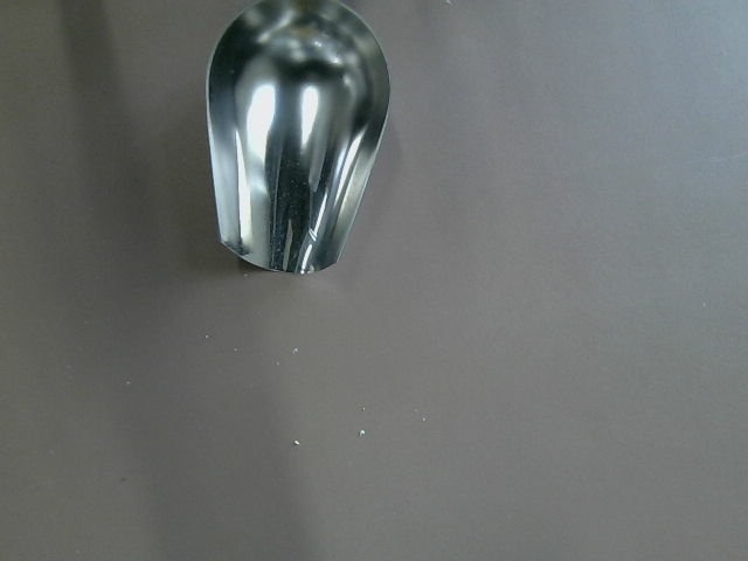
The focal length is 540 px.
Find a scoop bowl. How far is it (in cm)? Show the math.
Pixel: (297, 130)
Opposite edges: (209, 137), (381, 137)
Apparent span = 381 − 209 = 172 px
Physical span ≈ 9.2 cm
Depth = focal length × physical span / apparent span = 540 × 9.2 / 172 = 28.9 cm
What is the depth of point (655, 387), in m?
0.33
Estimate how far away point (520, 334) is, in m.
0.33
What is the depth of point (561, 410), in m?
0.33
